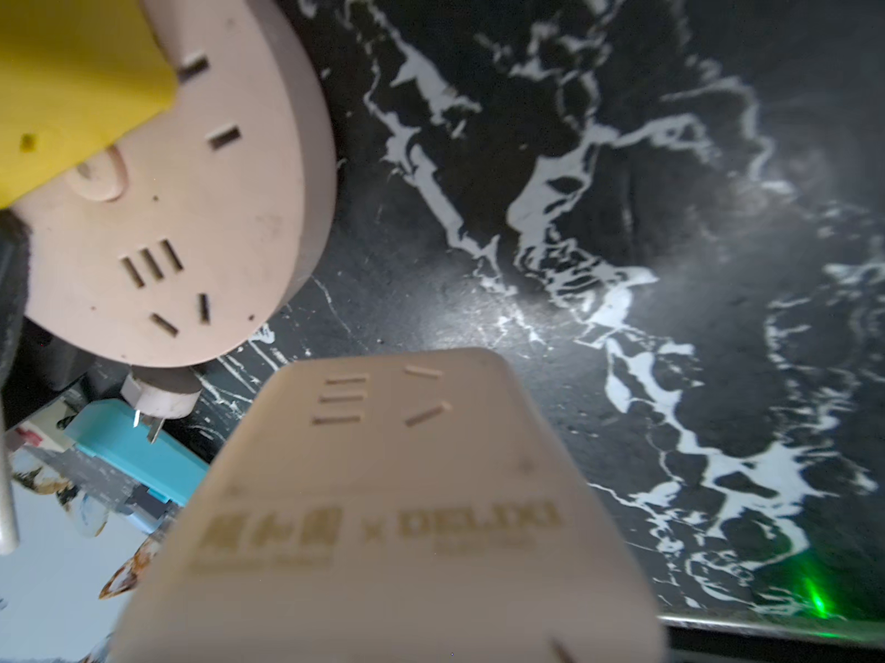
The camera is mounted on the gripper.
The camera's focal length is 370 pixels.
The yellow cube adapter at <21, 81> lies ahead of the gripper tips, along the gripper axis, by 0.7 centimeters.
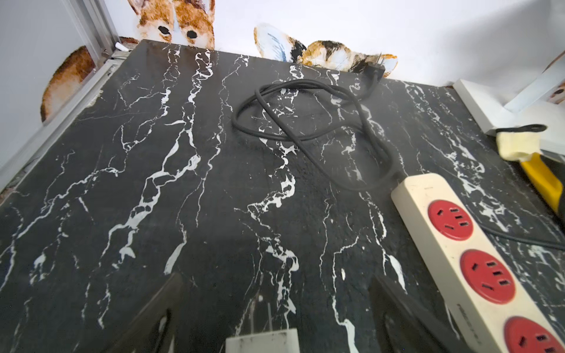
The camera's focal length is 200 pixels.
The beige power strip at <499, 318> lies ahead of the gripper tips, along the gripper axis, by 2.0 centimeters.
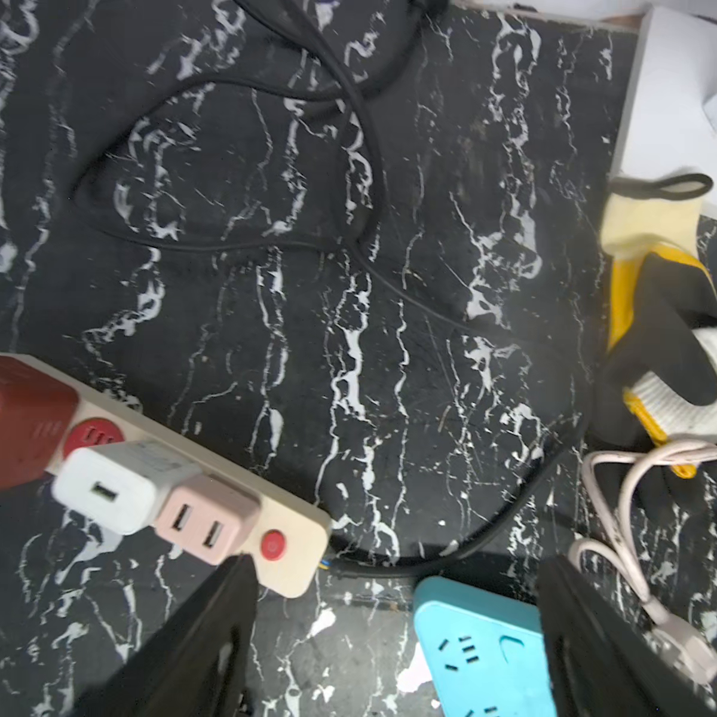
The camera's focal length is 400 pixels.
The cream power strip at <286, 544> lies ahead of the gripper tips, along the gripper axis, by 11.1 centimeters.
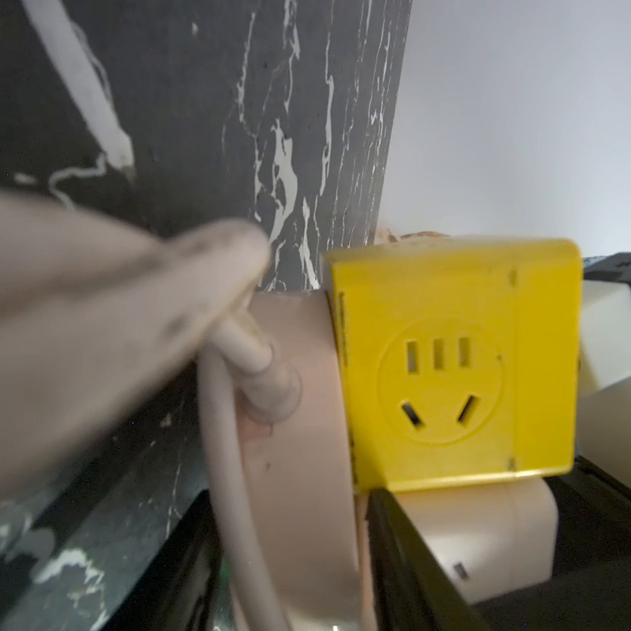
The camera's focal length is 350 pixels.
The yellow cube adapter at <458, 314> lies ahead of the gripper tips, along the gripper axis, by 0.7 centimeters.
